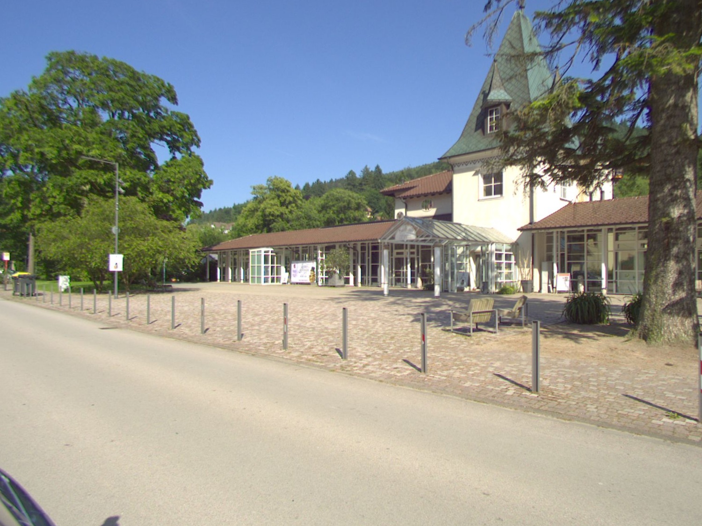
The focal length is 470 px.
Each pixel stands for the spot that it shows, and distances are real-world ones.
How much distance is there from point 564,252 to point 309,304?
13.9m

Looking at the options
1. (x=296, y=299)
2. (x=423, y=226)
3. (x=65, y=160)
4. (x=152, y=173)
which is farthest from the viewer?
(x=152, y=173)

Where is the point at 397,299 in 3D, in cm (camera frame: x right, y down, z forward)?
(207, 157, 2034)

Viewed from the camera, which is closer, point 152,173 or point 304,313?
point 304,313

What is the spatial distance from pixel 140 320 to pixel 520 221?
62.4ft

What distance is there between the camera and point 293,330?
12.1 metres

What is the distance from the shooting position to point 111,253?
1040 inches

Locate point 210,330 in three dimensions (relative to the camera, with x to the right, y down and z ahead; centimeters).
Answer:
(-365, 172, 1252)

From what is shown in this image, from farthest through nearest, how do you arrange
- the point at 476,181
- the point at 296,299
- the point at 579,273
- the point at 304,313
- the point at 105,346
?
the point at 476,181 → the point at 579,273 → the point at 296,299 → the point at 304,313 → the point at 105,346

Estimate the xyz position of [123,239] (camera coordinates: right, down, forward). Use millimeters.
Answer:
(-13502, -1338, 28845)

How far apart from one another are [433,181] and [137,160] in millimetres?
25889

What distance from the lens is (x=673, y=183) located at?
817 centimetres

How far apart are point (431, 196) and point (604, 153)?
24.7 metres

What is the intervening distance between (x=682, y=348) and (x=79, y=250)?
31646 mm

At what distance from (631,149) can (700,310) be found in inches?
156

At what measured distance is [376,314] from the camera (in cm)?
1480

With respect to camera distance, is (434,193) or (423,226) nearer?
(423,226)

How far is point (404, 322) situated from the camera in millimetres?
12554

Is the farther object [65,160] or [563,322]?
[65,160]

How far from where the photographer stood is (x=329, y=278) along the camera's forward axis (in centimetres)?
3357

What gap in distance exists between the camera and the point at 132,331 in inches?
526

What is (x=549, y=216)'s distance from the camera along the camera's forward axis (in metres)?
24.9

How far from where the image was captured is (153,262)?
2780cm
